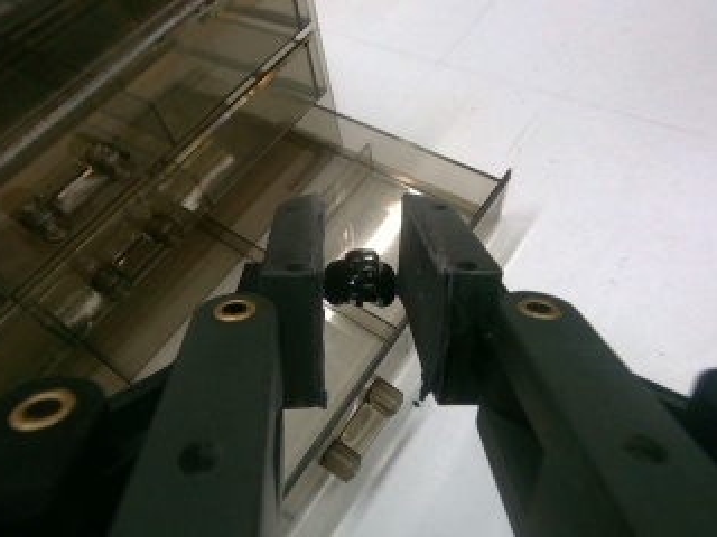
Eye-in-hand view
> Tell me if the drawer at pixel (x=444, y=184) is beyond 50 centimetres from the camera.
no
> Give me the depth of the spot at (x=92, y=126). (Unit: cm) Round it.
around 14 centimetres
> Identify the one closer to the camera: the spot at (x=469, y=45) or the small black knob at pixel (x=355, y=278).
the small black knob at pixel (x=355, y=278)
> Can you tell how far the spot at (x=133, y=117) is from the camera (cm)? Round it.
around 15 centimetres
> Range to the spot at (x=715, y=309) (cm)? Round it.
around 19 centimetres
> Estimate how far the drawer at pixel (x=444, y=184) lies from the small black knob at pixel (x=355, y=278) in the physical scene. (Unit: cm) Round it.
around 13 centimetres
